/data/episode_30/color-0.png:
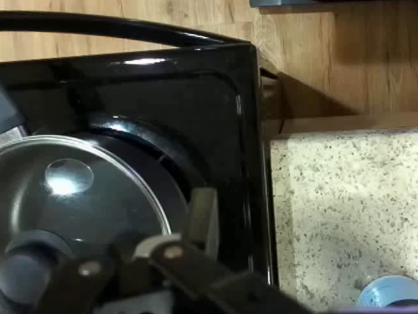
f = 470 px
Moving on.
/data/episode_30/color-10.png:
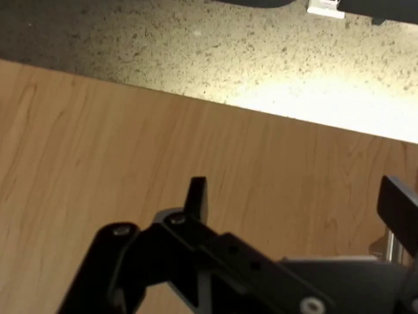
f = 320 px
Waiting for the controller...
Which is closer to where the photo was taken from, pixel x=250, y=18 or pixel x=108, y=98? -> Checking pixel x=250, y=18 against pixel x=108, y=98, the one with less depth is pixel x=108, y=98.
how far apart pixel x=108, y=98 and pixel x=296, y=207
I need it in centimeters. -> Straight-line distance, pixel x=108, y=98 to pixel x=296, y=207: 16.7 centimeters.
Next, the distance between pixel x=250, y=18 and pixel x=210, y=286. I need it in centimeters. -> Pixel x=250, y=18 and pixel x=210, y=286 are 58.9 centimeters apart.
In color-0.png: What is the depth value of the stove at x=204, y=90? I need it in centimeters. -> Seen from the camera, the stove at x=204, y=90 lies at a depth of 45.8 centimeters.
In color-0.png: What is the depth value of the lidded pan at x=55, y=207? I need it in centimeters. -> The distance from the camera to the lidded pan at x=55, y=207 is 46.2 centimeters.
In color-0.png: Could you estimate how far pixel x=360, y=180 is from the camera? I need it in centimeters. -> Pixel x=360, y=180 lies at roughly 49.4 centimeters from the camera.
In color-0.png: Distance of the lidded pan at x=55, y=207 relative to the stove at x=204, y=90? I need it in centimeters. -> A straight line from the stove at x=204, y=90 to the lidded pan at x=55, y=207 would be 17.8 centimeters long.
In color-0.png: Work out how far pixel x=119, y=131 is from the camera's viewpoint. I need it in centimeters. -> The distance from the camera to pixel x=119, y=131 is 47.5 centimeters.
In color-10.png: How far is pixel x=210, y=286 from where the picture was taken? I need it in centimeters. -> The depth of pixel x=210, y=286 is 9.6 centimeters.
